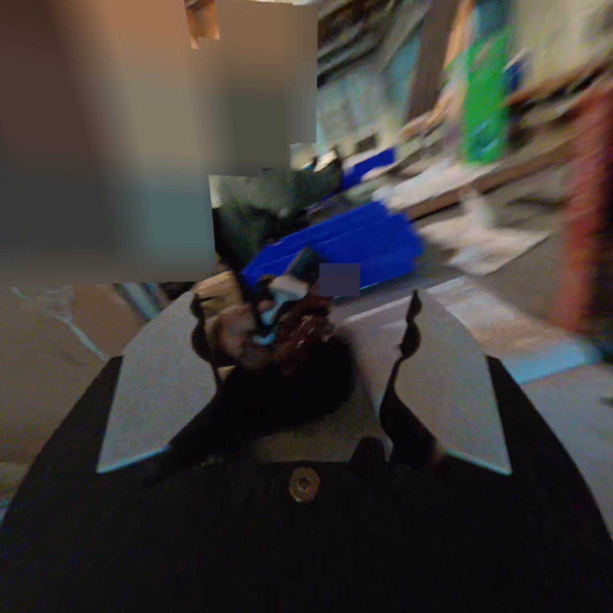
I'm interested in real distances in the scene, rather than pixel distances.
Operator: How far are the spot at pixel column 539, row 477 and the spot at pixel column 561, row 31 from each other?
Robot: The distance is about 654.5 cm.
Operator: Need the camera-distance difference: the spot at pixel column 487, row 247 minus the spot at pixel column 539, row 477.
Robot: 34.4 cm behind.
Operator: Estimate, in the real 3D scene, the distance from the spot at pixel column 480, row 291 to the spot at pixel column 464, row 597.
Robot: approx 37.0 cm
Operator: Between the spot at pixel column 264, row 369 and the spot at pixel column 487, row 247, how far is it?
Robot: I get 38.0 cm.
